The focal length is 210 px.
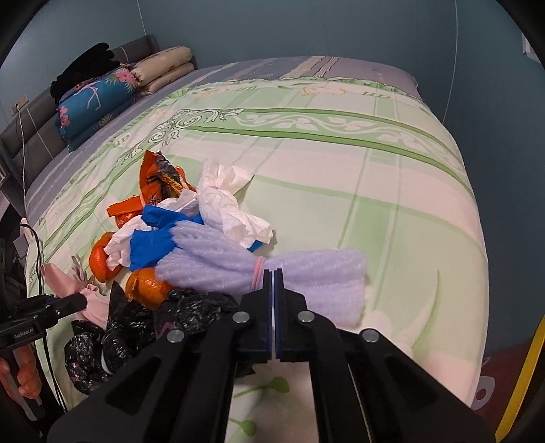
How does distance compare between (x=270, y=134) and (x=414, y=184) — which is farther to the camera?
(x=270, y=134)

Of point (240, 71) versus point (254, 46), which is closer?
point (240, 71)

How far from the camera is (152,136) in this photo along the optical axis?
0.434 meters

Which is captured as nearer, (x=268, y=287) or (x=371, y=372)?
(x=371, y=372)

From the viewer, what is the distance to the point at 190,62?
57.17 inches

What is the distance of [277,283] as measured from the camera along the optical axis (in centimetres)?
10.7

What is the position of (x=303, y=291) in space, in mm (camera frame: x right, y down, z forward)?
(20, 44, 128)

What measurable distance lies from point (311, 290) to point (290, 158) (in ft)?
0.610

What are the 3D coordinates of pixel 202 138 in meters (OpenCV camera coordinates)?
(-0.131, -0.156, 0.356)

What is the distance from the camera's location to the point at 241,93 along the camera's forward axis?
0.488 m

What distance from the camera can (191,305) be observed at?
11.5cm

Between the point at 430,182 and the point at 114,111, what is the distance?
5.386ft

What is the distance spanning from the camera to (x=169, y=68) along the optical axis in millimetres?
1195

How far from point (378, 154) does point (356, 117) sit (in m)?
0.108

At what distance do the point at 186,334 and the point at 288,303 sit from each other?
1.90 inches

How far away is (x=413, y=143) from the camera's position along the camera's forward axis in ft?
0.764

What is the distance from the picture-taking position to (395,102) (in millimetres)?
329
